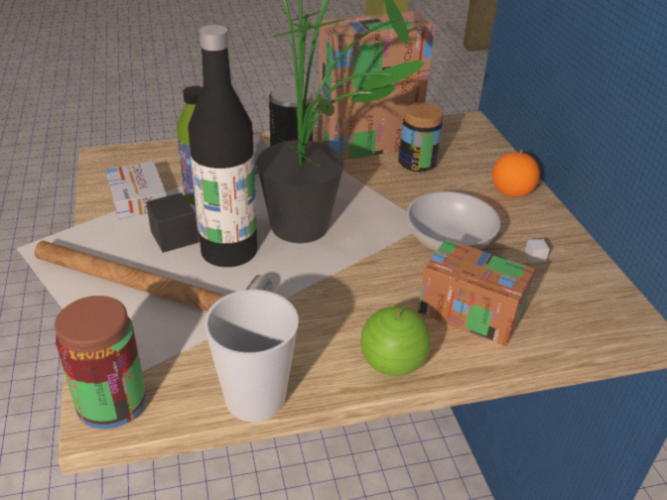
Prompt: Estimate the true distance between the box at column 134, row 187 and the block at column 172, row 222.
A) 5.0 inches B) 2.4 inches
Response: A

Prompt: Estimate the true distance between the jar at column 420, row 137 and the spot at pixel column 123, row 283.
A) 19.3 inches B) 11.5 inches C) 32.5 inches
Response: A

Prompt: Estimate the true distance between the hammer at column 138, row 276 and the spot at pixel column 237, row 252.
A) 2.8 inches B) 8.8 inches C) 5.0 inches D) 1.6 inches
Response: C

Prompt: Estimate the true distance between the spot at pixel column 507, row 189 and the spot at pixel column 647, row 127.
A) 9.1 inches B) 15.0 inches
Response: A

Prompt: Estimate the true distance between the spot at pixel column 365, row 274 and the spot at pixel column 339, row 137.
A) 11.2 inches B) 19.7 inches C) 3.7 inches D) 6.4 inches
Response: A

